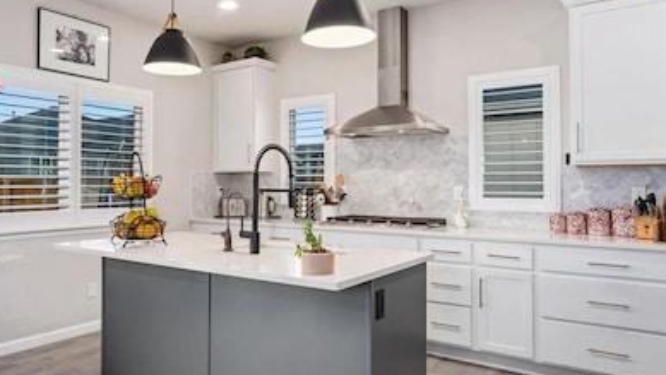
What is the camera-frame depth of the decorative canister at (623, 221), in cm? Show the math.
Opposite edges: (623, 205), (623, 238)
True size across the line of sight: about 21.5 cm
Apparent size = 238 - 205 = 33 px
Focal length: about 530 px
Depth = focal length * true size / apparent size = 530 * 21.5 / 33 = 345.3 cm
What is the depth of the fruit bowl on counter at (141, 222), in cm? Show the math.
Opposite edges: (111, 225), (165, 223)
True size across the line of sight: about 30.7 cm
Apparent size = sqrt((165 - 111)^2 + (225 - 223)^2) = 54 px
Depth = focal length * true size / apparent size = 530 * 30.7 / 54 = 301.3 cm
